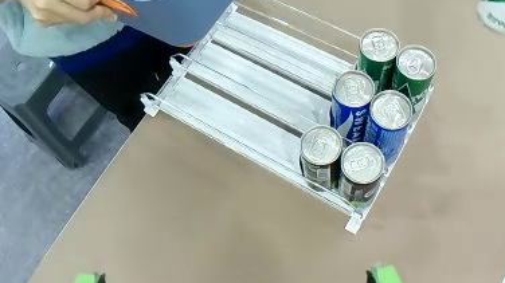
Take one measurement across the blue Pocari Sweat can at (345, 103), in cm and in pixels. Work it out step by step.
True span ≈ 4.6 cm
Edges: (332, 101), (369, 109)
Span in pixels = √((369 - 332)² + (109 - 101)²) = 38 px
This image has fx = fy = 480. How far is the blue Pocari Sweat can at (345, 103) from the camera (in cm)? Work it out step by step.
Depth = focal length × true span / span in pixels = 480 × 4.6 / 38 = 58.1 cm
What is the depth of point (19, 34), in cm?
75.0
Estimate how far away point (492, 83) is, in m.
0.70
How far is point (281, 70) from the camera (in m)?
0.76
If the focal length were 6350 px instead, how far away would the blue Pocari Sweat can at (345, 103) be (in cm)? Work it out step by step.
Depth = focal length × true span / span in pixels = 6350 × 4.6 / 38 = 768.7 cm
